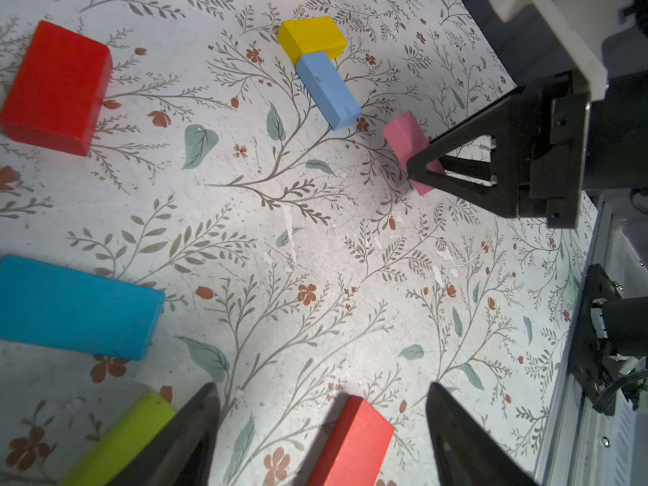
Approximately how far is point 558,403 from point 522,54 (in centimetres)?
55.1

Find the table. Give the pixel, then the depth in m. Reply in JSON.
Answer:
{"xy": [312, 252], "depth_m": 0.192}

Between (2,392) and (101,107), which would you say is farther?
(101,107)

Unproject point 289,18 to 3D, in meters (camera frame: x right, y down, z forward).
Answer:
(-0.032, -0.196, 0.253)

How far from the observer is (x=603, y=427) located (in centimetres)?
29.9

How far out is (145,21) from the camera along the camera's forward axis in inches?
7.15

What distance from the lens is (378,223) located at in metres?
0.23

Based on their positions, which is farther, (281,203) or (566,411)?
(566,411)

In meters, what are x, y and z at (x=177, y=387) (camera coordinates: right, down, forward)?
(-0.072, 0.067, 0.133)

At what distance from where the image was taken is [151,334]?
124 millimetres

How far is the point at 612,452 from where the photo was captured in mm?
294

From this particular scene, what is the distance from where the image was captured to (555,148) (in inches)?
5.42

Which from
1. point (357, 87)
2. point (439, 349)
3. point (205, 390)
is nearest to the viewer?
point (205, 390)

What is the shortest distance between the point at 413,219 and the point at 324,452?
0.603ft

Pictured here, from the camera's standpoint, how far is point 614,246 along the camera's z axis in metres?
0.49

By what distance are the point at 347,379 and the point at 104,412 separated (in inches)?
4.98

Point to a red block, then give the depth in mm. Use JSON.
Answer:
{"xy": [354, 442], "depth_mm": 152}

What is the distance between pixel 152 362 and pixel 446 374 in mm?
206

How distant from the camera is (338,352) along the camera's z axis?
0.587ft
